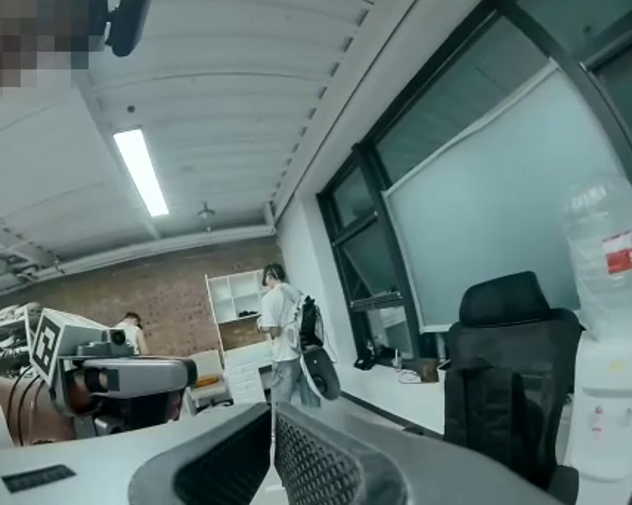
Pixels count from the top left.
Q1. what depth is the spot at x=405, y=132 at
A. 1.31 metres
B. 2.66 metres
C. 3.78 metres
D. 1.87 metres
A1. D

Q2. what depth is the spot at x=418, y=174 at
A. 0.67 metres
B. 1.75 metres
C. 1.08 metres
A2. B

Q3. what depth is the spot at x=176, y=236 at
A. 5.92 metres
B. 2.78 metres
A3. B

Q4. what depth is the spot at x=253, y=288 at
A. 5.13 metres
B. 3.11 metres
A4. B

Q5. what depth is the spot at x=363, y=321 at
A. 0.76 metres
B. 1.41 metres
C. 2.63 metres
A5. C

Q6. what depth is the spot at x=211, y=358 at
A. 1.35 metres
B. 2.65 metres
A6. B

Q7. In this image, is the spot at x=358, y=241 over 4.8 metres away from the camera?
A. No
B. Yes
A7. A

